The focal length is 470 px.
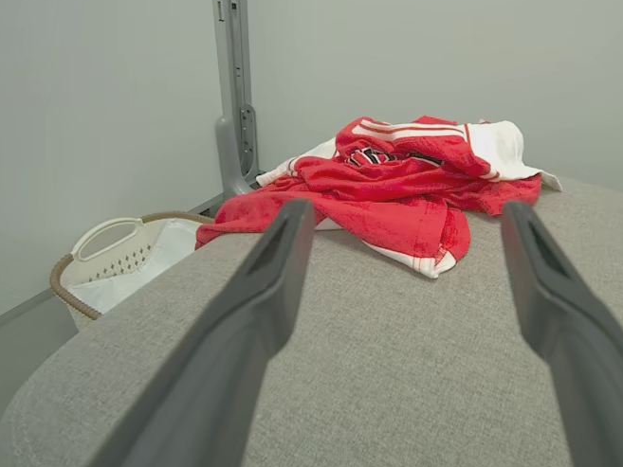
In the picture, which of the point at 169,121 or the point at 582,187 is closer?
the point at 582,187

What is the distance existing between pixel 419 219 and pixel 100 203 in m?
0.625

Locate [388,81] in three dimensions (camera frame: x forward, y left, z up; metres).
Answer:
(0.847, -0.145, 0.289)

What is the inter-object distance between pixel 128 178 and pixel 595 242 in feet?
2.403

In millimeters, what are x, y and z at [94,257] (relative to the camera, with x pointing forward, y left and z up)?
(788, 333, -34)

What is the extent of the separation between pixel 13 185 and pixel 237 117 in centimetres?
44.4

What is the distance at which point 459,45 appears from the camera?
0.737m

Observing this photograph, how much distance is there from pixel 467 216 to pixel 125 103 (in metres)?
0.611

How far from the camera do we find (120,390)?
0.286 metres

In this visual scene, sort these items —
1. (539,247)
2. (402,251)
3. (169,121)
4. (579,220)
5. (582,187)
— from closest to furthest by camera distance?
(539,247) < (402,251) < (579,220) < (582,187) < (169,121)

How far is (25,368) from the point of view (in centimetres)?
75.7

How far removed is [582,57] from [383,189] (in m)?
0.484

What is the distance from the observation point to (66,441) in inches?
10.47

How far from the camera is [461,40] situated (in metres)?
0.731

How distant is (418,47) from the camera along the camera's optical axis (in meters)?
0.781

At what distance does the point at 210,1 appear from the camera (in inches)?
32.88

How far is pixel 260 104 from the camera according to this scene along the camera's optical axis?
3.445 ft

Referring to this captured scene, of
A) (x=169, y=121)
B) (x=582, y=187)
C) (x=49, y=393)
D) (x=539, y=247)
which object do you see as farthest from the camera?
(x=169, y=121)

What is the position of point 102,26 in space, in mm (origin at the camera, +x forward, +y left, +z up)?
(708, 305, 306)

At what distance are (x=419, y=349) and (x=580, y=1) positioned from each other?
2.047 feet

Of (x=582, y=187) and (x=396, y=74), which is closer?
(x=582, y=187)

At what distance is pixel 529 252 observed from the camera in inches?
3.26

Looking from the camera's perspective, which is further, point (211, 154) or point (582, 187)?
point (211, 154)
